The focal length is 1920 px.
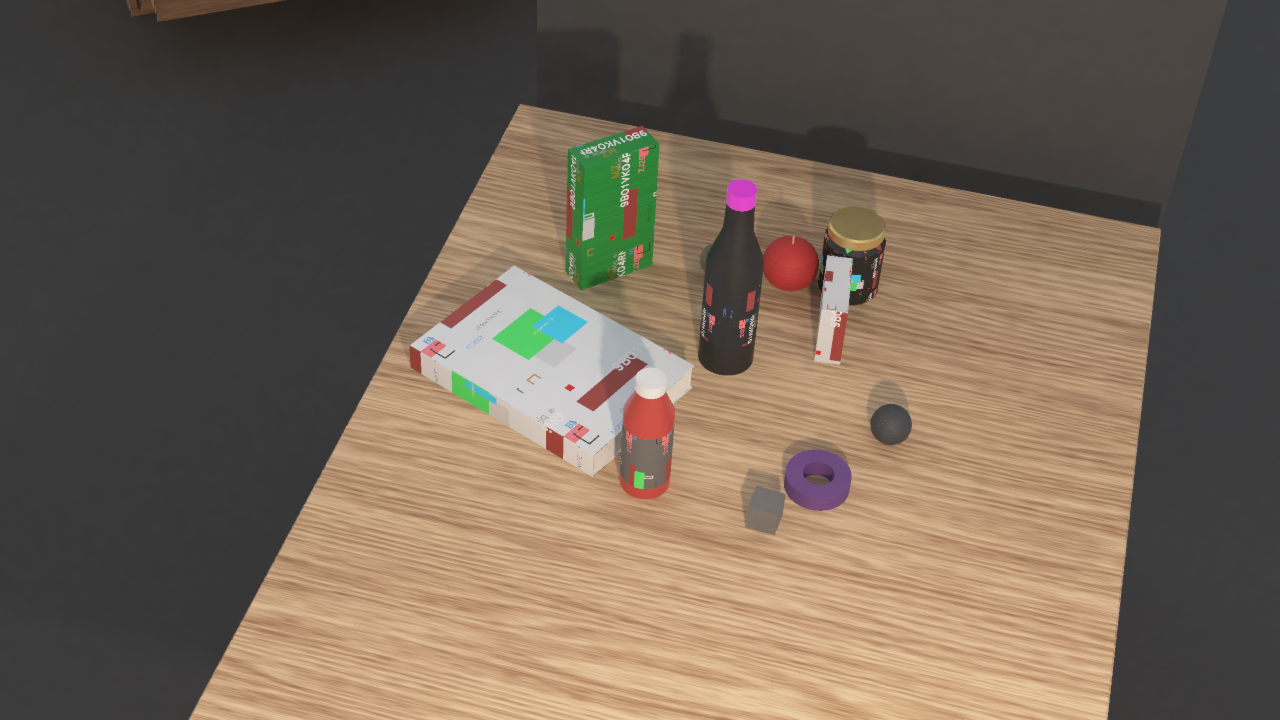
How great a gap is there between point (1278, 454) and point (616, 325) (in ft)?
4.29

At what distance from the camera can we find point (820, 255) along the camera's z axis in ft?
7.25

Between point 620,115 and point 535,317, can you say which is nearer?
point 535,317

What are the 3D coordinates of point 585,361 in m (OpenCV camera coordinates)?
(-0.057, 0.002, 2.017)

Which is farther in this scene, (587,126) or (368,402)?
(587,126)

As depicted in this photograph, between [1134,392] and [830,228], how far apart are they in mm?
371

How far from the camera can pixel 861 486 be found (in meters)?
1.95

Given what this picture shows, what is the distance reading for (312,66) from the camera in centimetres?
351.9

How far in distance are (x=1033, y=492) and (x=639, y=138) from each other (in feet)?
1.83

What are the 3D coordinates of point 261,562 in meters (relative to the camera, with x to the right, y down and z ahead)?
(-0.524, 0.281, 2.661)

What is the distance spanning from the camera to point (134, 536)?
268.6 cm

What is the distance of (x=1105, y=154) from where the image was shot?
7.699 feet

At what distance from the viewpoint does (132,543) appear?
8.781 feet

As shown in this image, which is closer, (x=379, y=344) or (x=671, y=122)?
(x=671, y=122)

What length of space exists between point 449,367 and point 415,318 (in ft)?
0.40

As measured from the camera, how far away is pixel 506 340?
2036 millimetres

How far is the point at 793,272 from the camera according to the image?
2.12m
